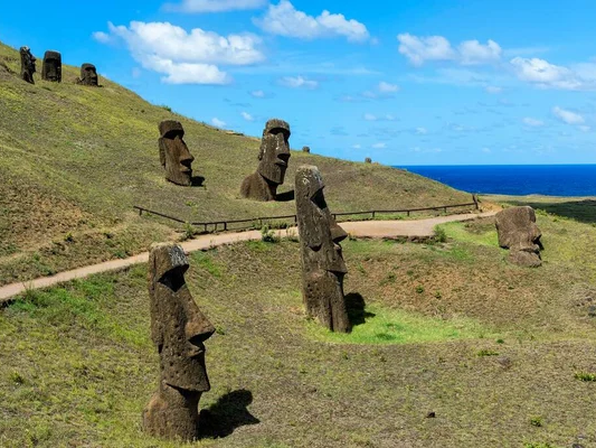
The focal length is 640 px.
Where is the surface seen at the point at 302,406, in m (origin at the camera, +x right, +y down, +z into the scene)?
(0.14, 5.54, 19.42)

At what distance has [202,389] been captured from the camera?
656 inches

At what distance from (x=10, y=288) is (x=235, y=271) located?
1094cm

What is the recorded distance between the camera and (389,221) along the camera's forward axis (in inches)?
1745

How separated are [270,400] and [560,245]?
2436 centimetres

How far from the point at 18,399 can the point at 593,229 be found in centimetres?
3707

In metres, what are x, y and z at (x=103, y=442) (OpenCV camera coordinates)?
(-4.75, 5.34, 15.59)

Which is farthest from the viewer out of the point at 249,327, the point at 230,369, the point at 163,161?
the point at 163,161

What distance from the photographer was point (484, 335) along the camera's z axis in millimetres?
26673

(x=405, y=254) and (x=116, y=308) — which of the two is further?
(x=405, y=254)

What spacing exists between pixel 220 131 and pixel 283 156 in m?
30.3

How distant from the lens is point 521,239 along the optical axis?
35153mm

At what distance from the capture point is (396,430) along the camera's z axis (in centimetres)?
1749

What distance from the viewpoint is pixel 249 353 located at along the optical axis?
931 inches

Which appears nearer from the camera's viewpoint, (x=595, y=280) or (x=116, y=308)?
(x=116, y=308)

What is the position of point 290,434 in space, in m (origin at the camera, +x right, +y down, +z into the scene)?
(-0.21, 5.68, 17.25)

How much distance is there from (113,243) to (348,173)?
103ft

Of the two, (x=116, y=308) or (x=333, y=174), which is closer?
(x=116, y=308)

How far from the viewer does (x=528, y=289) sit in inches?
1219

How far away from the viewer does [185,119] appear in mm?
77486

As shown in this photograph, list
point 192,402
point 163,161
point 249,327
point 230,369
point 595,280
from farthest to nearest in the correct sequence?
1. point 163,161
2. point 595,280
3. point 249,327
4. point 230,369
5. point 192,402

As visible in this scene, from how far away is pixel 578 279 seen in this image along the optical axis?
32200mm

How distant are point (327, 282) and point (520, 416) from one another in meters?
10.9
